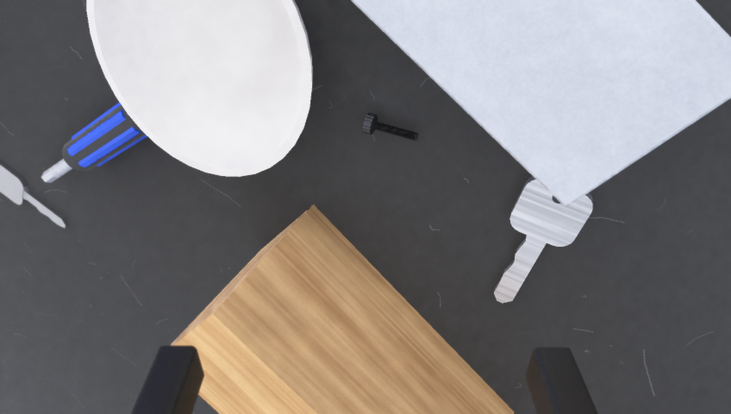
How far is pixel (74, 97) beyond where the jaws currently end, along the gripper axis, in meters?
Estimated 0.149 meters.
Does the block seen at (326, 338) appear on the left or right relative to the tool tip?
Easy: left.
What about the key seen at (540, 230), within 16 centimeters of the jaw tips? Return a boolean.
true
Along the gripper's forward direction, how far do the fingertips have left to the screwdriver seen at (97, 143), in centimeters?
Looks like 12.4 centimeters.
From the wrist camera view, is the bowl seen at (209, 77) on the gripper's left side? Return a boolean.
true
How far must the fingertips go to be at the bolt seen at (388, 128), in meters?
I estimate 0.090 meters.
